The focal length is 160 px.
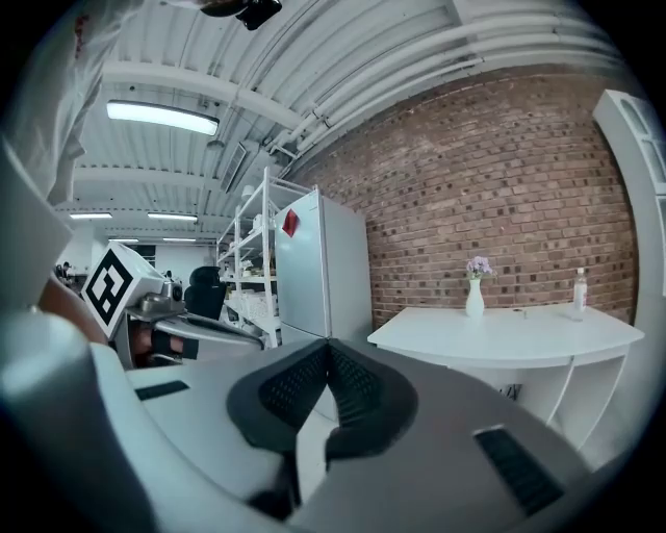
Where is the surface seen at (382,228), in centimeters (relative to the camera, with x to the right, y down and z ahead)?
(42.4, -27.6, 122.8)

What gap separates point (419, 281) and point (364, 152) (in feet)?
4.13

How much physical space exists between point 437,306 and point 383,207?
0.85m

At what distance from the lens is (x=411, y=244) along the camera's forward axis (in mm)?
1070

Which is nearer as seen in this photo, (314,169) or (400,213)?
(400,213)

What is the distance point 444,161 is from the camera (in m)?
0.86

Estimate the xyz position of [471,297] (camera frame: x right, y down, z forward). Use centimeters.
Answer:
(76.9, 18.8, 67.6)

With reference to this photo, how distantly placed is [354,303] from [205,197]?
13.048 ft

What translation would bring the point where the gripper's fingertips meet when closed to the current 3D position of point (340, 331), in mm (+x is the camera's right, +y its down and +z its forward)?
(73, 369, 811)

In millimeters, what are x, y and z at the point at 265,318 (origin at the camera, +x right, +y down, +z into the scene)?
(-627, 543, 1438)

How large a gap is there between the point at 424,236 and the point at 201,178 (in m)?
3.49

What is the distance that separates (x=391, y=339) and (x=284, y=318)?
2.565ft

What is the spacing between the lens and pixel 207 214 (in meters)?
3.80

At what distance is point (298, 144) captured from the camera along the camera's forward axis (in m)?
1.60

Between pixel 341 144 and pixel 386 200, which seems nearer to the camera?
pixel 386 200

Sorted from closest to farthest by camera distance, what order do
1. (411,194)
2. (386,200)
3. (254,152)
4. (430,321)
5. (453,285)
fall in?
(430,321)
(453,285)
(411,194)
(386,200)
(254,152)

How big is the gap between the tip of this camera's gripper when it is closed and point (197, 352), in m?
0.12

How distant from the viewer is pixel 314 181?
1803 mm

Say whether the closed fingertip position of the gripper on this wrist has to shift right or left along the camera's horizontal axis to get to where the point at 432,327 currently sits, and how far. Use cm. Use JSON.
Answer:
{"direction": "right", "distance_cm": 51.2}

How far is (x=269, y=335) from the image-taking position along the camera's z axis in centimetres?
141.8

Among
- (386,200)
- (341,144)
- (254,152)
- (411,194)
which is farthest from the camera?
(254,152)

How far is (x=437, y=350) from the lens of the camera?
463 mm

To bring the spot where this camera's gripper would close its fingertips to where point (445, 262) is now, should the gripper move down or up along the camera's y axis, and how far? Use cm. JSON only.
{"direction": "up", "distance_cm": 5.1}

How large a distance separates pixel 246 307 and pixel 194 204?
3.59 m

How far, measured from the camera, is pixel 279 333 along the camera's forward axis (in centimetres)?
124.9

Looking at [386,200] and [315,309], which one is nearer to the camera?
[315,309]

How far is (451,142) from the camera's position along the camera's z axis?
802 millimetres
